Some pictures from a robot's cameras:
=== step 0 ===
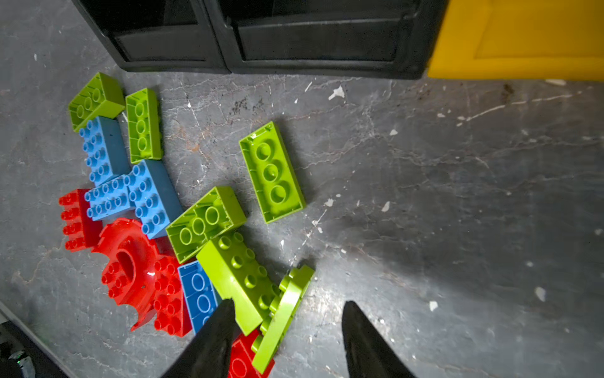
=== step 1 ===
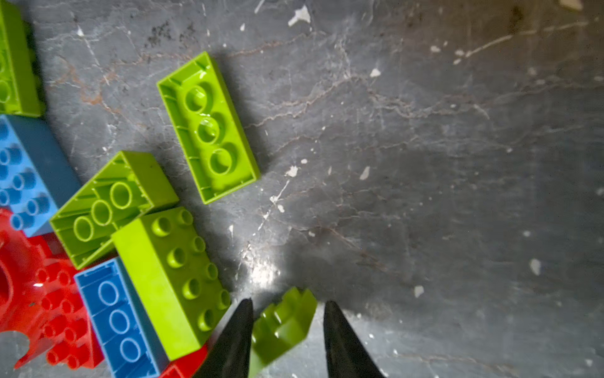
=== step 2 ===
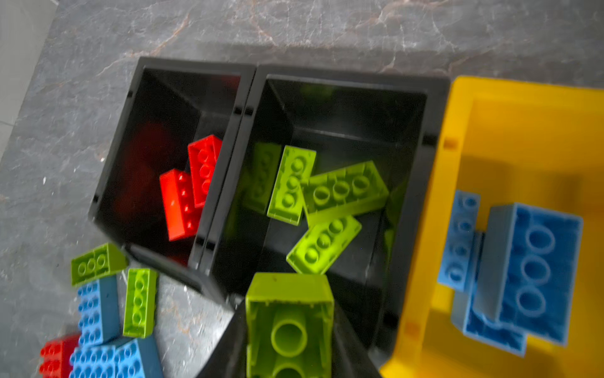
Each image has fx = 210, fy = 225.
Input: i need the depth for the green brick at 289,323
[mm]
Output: 74 mm
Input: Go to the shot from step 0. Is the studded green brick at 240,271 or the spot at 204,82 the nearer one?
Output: The studded green brick at 240,271
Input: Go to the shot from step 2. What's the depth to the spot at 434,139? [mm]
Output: 110 mm
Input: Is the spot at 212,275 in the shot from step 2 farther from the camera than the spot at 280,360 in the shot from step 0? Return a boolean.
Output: False
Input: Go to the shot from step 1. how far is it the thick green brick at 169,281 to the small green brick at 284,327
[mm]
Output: 56 mm
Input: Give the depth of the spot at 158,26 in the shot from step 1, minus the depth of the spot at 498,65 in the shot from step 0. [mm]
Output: 30 mm
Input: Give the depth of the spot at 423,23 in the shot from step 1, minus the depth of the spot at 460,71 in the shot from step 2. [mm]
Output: -88 mm
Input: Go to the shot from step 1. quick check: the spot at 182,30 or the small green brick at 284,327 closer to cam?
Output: The small green brick at 284,327
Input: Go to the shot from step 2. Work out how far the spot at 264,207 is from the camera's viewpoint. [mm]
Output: 189 mm
